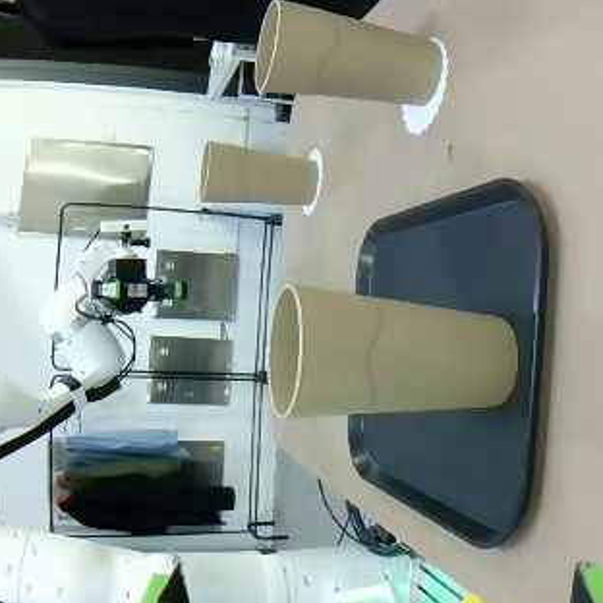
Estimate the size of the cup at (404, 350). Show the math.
True size ≈ 17.1 cm
Edges: (269, 350), (516, 350)
Size in pixels = 516 - 269 = 247 px
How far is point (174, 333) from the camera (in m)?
4.08
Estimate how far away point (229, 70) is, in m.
3.11
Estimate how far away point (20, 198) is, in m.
3.84
